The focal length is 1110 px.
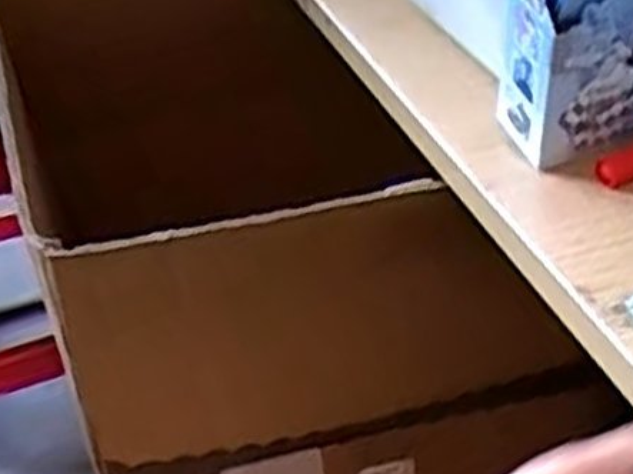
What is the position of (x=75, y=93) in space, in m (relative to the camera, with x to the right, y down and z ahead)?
(-0.257, -0.153, 1.209)

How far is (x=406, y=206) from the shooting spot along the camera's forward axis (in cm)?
71.6

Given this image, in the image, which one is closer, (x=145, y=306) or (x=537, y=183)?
(x=537, y=183)

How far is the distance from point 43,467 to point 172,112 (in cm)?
67.9

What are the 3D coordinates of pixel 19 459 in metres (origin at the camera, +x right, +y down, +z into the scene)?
(-0.437, 0.328, 1.663)

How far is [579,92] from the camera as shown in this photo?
0.60 m

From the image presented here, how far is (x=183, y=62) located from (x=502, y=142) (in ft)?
1.92

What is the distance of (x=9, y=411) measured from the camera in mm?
1613

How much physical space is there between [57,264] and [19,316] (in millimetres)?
1223

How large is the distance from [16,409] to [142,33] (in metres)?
0.68

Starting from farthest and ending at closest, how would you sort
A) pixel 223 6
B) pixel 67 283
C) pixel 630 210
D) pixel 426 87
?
pixel 223 6
pixel 426 87
pixel 67 283
pixel 630 210

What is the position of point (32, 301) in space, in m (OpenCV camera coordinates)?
(-0.481, 0.111, 1.915)

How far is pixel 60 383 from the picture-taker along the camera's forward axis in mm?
1583

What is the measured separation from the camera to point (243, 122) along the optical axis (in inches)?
49.52

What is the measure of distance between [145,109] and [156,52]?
0.08m

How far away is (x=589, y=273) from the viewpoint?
1.839ft

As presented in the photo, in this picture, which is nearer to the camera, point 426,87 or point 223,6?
point 426,87

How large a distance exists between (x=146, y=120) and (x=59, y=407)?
54.8 centimetres

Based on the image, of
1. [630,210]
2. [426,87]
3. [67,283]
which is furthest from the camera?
[426,87]

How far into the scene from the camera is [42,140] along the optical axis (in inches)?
44.75

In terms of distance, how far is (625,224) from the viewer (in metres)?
0.59

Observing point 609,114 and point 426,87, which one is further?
point 426,87

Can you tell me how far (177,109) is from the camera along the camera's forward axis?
1.24 metres
